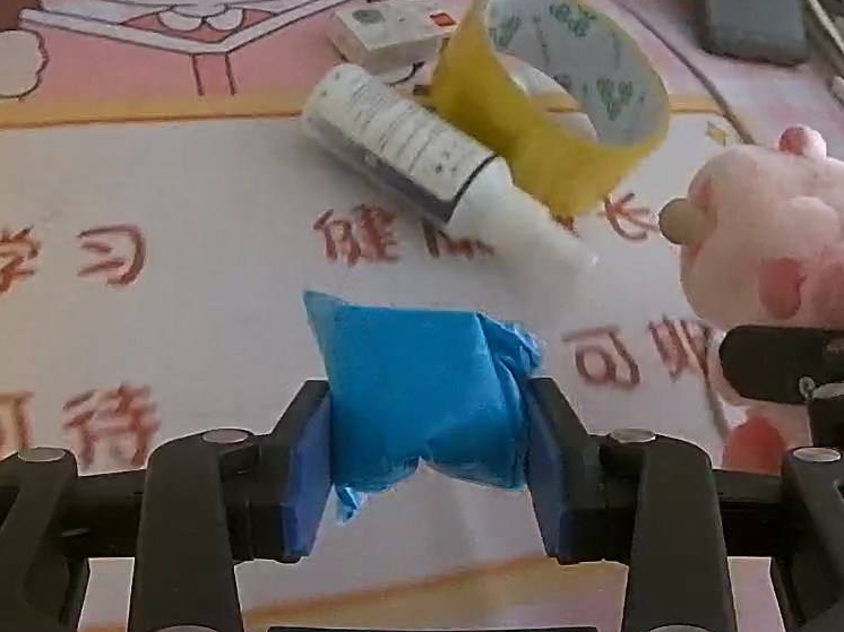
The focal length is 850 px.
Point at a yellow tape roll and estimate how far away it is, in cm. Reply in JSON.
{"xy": [531, 19], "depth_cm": 34.3}
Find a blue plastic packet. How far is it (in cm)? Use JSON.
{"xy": [430, 387], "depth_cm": 14.0}
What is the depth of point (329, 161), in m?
0.31
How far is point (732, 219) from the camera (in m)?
0.21
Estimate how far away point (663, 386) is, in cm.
27.6
